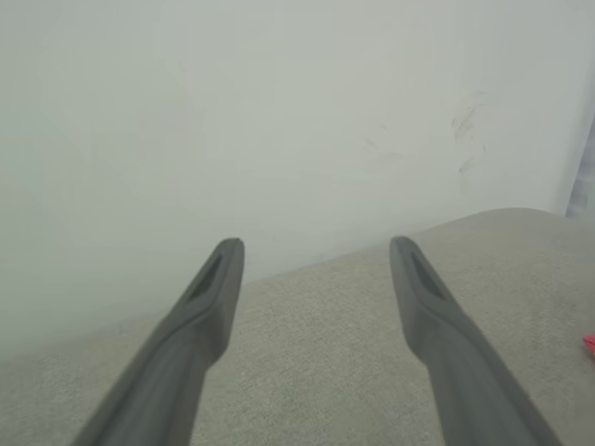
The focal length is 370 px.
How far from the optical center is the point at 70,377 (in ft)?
0.940

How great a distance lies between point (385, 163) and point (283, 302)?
36.5cm

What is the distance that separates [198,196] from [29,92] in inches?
7.97

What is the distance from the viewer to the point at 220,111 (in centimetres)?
47.4

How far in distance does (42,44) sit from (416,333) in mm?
447

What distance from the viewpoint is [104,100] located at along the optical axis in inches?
16.26

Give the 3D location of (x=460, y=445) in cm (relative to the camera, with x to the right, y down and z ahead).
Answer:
(2.8, 3.8, 6.0)

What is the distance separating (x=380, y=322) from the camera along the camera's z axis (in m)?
0.314

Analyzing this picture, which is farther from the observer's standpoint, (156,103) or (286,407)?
(156,103)

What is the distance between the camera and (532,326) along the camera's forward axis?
11.67 inches

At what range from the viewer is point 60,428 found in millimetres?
241

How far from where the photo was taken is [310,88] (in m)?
0.519

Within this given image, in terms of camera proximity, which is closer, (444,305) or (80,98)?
(444,305)

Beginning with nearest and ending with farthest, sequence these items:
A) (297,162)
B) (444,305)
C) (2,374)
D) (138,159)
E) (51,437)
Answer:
(444,305), (51,437), (2,374), (138,159), (297,162)

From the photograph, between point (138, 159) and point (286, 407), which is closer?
point (286, 407)

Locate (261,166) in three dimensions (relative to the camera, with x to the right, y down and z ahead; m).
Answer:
(-0.051, -0.079, 0.525)

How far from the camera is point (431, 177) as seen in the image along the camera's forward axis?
0.692 m

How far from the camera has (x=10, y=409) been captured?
261mm

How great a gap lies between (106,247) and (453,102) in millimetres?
601

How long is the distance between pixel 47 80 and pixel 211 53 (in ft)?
0.559

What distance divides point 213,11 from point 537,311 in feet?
1.518

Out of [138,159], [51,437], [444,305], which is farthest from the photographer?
[138,159]

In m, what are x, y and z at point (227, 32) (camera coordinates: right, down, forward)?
(-0.083, -0.227, 0.446)
